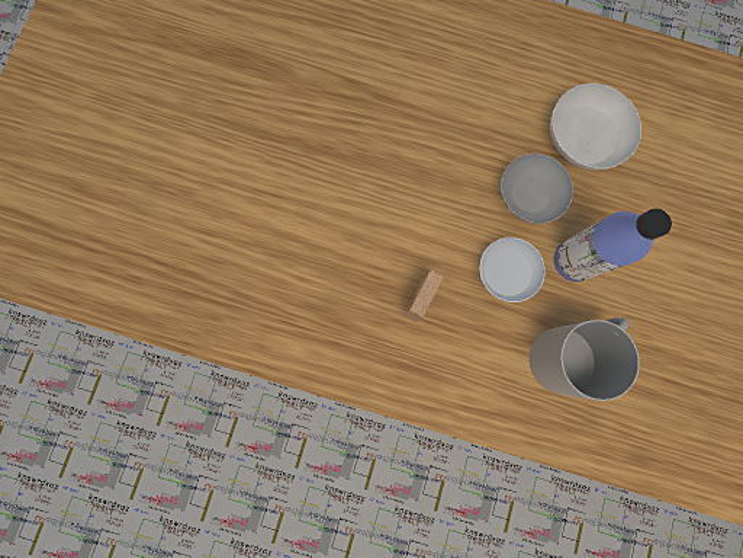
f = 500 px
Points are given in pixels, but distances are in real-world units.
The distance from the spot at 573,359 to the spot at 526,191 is 0.244 m.
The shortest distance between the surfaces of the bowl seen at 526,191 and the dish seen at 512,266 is 0.026 m.
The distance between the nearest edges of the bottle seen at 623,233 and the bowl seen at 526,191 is 0.032 m.
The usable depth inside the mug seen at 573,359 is 0.103 m.
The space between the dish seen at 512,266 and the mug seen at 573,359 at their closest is 0.050 m.
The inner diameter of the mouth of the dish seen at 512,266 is 0.086 m.
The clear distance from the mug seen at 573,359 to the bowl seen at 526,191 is 0.142 m.
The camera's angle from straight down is 10°.
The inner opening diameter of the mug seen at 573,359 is 0.089 m.
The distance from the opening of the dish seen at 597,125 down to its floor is 0.031 m.
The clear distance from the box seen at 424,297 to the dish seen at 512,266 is 0.060 m.
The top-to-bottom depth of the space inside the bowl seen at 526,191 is 0.024 m.
